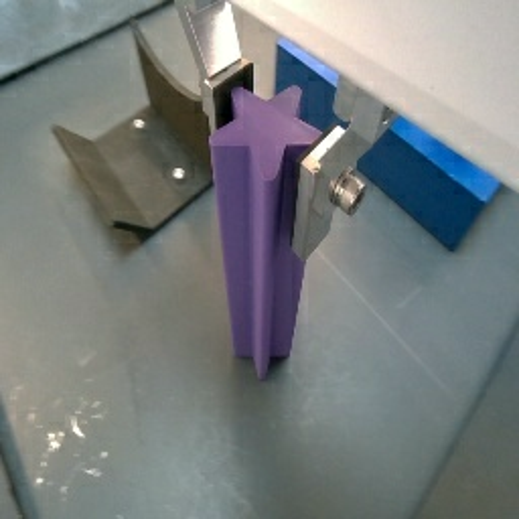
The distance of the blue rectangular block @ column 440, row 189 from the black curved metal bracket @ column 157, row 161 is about 260 mm.
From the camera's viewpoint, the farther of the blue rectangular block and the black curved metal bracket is the black curved metal bracket.
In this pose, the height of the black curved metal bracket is 59 mm.
